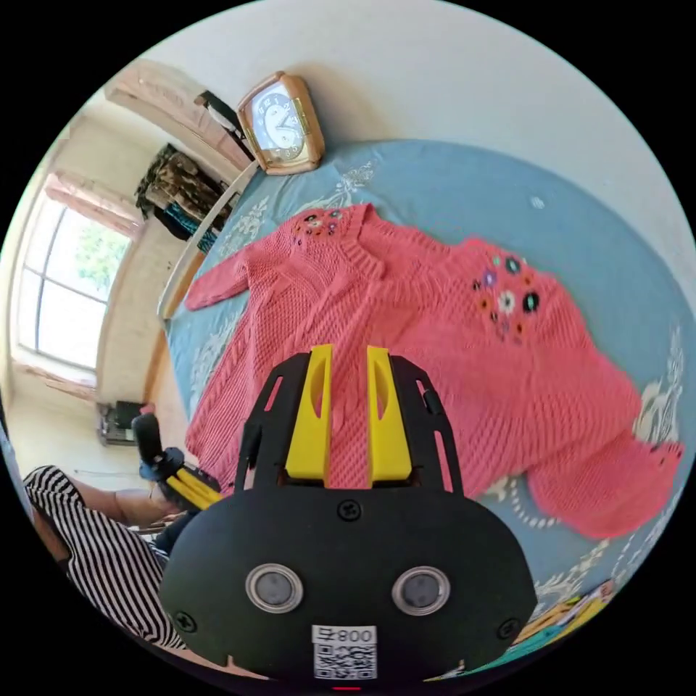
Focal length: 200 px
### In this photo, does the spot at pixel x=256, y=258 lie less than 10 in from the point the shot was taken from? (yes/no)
No

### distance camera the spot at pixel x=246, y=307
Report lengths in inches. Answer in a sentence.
The scene depth at the spot at pixel x=246, y=307 is 17.5 in.

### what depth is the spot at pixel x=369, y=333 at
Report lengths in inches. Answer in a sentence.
Along the camera's viewing axis, the spot at pixel x=369, y=333 is 10.4 in out.

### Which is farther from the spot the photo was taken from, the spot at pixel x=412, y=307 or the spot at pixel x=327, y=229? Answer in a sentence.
In this photo, of the spot at pixel x=412, y=307 and the spot at pixel x=327, y=229, the more distant one is the spot at pixel x=327, y=229.

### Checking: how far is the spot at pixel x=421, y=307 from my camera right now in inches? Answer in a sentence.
The range from the camera to the spot at pixel x=421, y=307 is 9.8 in.

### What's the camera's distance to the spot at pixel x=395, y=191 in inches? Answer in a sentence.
The range from the camera to the spot at pixel x=395, y=191 is 12.6 in.

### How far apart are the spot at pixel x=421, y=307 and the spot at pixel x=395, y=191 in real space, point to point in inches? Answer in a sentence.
Between the spot at pixel x=421, y=307 and the spot at pixel x=395, y=191, the distance is 10.5 in.

